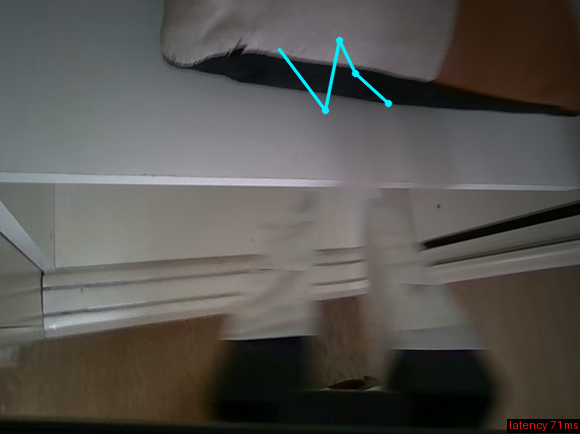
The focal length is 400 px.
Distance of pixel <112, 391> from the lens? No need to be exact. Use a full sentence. From the look of it, pixel <112, 391> is 72 centimetres from the camera.
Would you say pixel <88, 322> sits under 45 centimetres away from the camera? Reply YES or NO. NO
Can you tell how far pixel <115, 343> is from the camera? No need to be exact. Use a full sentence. Seen from the camera, pixel <115, 343> lies at a depth of 73 centimetres.
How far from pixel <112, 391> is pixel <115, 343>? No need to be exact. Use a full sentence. The distance from pixel <115, 343> to pixel <112, 391> is 9 centimetres.
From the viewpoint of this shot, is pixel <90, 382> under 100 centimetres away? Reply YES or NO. YES
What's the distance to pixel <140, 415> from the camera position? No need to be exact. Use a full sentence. Looking through the camera, pixel <140, 415> is about 73 centimetres away.
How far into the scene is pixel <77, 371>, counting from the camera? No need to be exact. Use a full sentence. From the look of it, pixel <77, 371> is 70 centimetres from the camera.
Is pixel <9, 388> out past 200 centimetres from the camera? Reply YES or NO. NO
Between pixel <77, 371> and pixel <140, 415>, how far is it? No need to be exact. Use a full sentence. In the real scene, pixel <140, 415> and pixel <77, 371> are separated by 14 centimetres, point to point.
